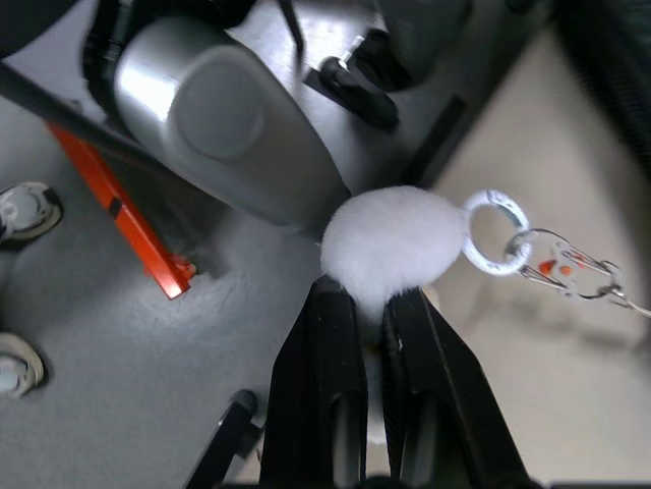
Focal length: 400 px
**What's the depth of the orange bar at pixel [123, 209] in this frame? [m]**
0.787 m.

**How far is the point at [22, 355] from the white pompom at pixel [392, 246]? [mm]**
1036 mm.

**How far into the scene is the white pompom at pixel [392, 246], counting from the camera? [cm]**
7.9 cm.

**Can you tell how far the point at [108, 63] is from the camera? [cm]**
23.1 cm.

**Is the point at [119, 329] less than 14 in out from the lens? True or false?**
False.

